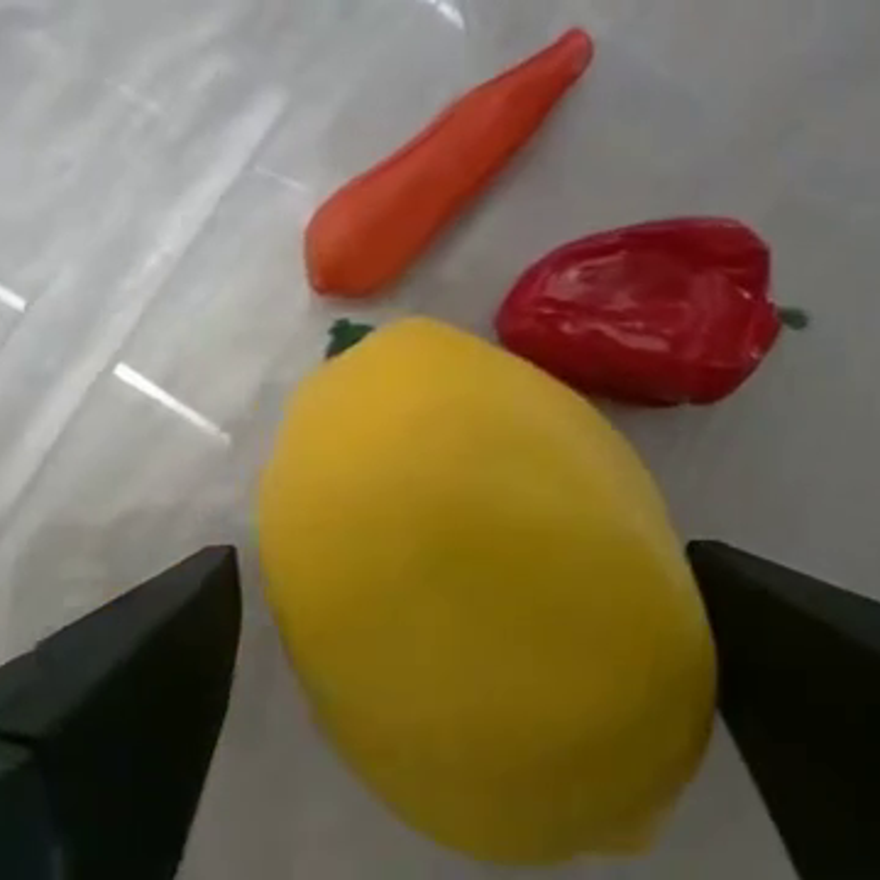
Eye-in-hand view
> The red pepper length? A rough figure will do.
0.04 m
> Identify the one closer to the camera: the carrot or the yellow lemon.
The yellow lemon
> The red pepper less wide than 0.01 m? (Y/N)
N
